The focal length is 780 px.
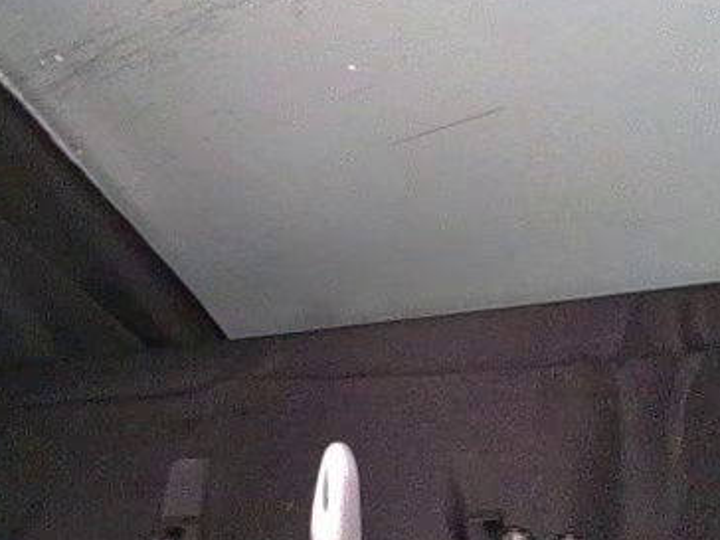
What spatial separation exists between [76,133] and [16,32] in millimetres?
144

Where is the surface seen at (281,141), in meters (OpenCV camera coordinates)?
(-0.085, -0.139, 0.829)

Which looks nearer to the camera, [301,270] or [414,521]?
[414,521]

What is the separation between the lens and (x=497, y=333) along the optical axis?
0.421 meters

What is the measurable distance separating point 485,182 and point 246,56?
0.270 m

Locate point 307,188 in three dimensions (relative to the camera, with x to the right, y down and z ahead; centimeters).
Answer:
(-6.0, -9.2, 87.2)

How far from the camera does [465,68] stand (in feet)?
2.285

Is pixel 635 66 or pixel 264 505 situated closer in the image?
pixel 264 505

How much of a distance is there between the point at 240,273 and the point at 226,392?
528 mm

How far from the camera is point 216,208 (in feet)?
3.107

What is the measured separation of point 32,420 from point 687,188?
0.602 metres

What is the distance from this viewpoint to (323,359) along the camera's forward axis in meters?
0.483

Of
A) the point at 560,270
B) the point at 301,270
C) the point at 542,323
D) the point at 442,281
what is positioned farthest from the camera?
the point at 301,270

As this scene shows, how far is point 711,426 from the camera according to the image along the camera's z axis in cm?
32.8

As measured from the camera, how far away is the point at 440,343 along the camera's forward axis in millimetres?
438

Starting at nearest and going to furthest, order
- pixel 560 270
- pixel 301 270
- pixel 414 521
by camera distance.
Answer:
pixel 414 521 → pixel 560 270 → pixel 301 270

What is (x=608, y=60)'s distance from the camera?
653mm

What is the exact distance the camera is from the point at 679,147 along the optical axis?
2.283 ft

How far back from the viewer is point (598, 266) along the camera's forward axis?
82.9cm

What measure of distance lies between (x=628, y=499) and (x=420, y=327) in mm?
157

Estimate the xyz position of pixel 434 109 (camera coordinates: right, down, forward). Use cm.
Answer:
(6.9, -15.3, 74.2)

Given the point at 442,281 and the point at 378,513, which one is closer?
the point at 378,513

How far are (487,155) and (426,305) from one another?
10.05 inches
